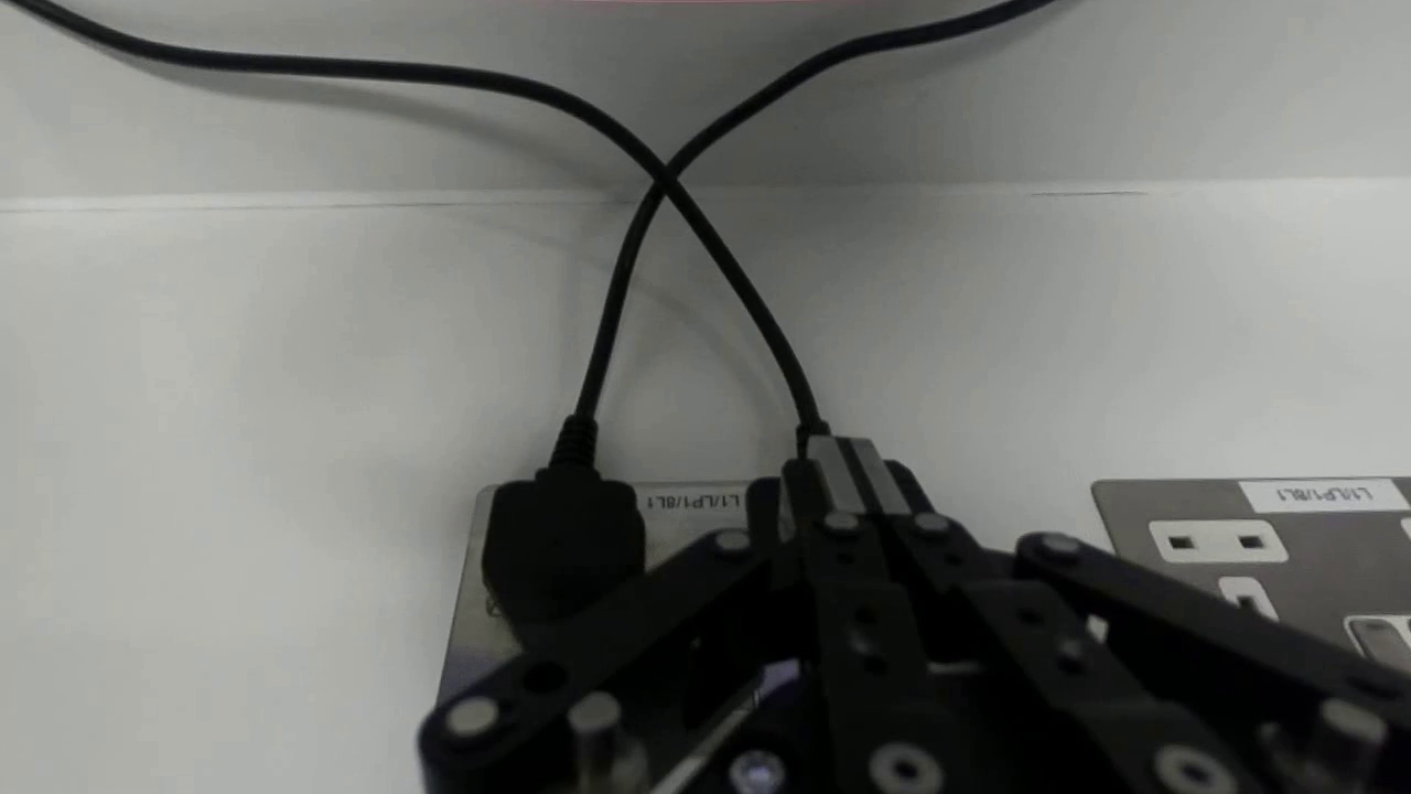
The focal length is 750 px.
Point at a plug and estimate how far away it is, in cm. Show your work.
Pixel: (566, 533)
Edge pixels: (483, 574), (625, 483)
Apparent span = √((625 - 483)² + (574 - 483)²) = 169 px
Actual span ≈ 4.8 cm
Distance = focal length · actual span / apparent span = 750 · 4.8 / 169 = 21.3 cm
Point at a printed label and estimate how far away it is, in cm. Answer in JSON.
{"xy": [1275, 494], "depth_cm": 25.0}
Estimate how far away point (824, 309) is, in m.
0.310
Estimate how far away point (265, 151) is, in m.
0.339
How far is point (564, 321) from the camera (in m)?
0.308
